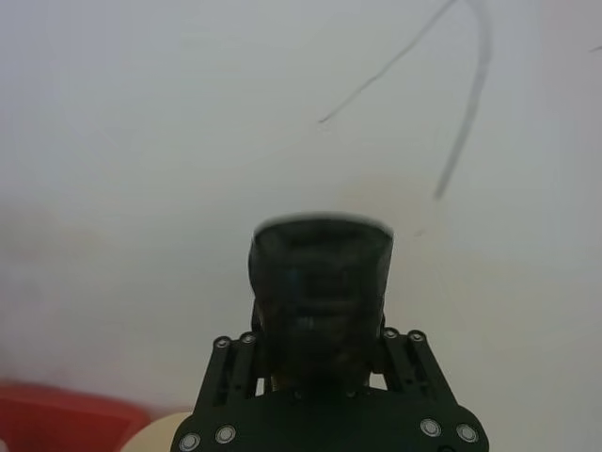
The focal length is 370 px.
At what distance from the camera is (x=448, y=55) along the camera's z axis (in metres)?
0.194

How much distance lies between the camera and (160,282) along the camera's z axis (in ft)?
0.965

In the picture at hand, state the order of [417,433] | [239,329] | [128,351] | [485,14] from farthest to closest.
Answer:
[128,351], [239,329], [485,14], [417,433]

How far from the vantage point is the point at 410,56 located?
0.645 feet

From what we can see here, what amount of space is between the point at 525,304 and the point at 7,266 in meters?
0.411

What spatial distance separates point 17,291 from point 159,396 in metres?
0.162

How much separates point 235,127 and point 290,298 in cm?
14.9

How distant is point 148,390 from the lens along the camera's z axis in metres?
0.357

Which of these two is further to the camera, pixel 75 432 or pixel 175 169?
pixel 75 432

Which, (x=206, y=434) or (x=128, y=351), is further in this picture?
(x=128, y=351)

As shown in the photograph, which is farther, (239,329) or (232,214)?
(239,329)

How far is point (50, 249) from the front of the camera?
30.1 cm

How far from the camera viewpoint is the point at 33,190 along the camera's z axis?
0.279 m

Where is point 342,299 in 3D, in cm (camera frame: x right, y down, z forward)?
(1.2, 2.2, 11.2)

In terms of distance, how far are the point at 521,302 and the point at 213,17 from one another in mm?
257

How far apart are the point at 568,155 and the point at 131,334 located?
1.152 feet

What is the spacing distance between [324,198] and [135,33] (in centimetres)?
15.1

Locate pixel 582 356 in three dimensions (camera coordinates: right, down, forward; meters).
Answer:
(0.184, 0.085, 0.241)

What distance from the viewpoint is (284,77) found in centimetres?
21.3

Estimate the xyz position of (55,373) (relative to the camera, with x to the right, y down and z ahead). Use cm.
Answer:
(-25.1, 15.0, 37.3)

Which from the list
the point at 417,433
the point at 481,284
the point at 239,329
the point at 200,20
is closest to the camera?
the point at 417,433

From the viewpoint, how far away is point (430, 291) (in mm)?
248

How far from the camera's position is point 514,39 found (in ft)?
0.612
